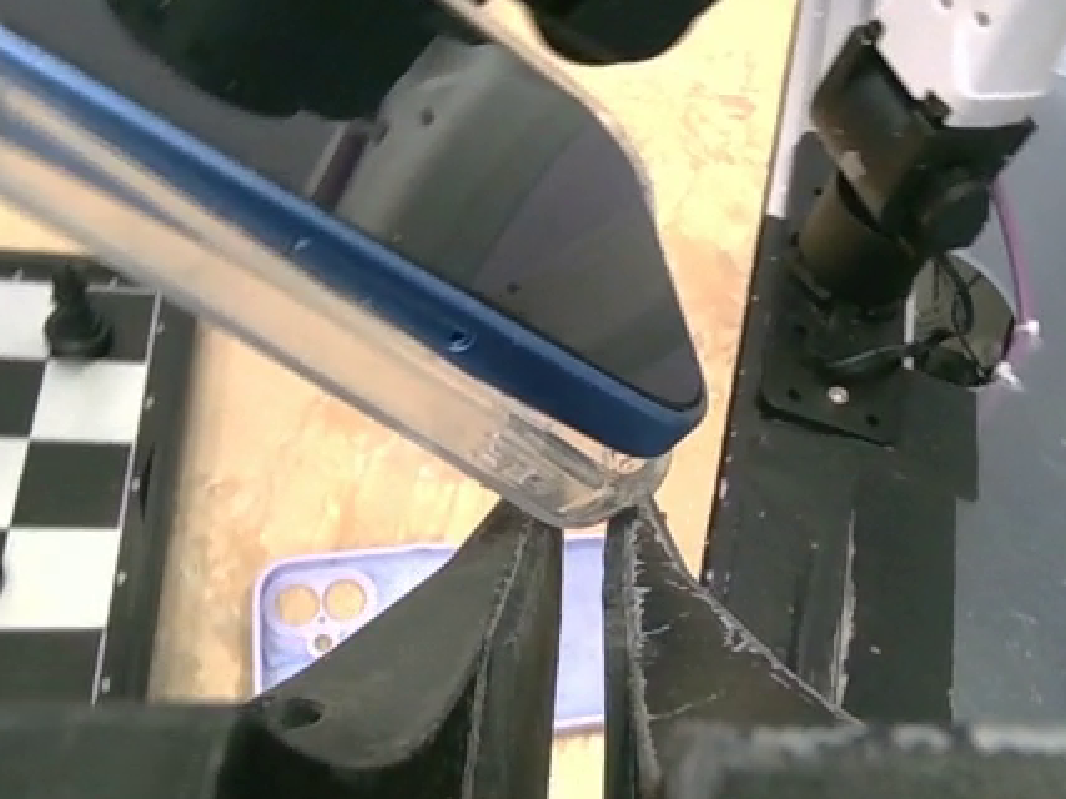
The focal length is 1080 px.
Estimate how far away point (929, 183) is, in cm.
45.8
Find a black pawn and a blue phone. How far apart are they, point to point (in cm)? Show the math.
Black pawn: pixel (78, 328), depth ≈ 40.8 cm
Blue phone: pixel (248, 38), depth ≈ 11.1 cm
Gap across the image ≈ 17.6 cm
Depth gap = 40.8 − 11.1 = 29.7 cm
Distance = √(gap across the image² + depth gap²) = √(17.6² + 29.7²) = 34.5 cm
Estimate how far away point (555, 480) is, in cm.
11.4
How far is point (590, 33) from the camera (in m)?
0.281
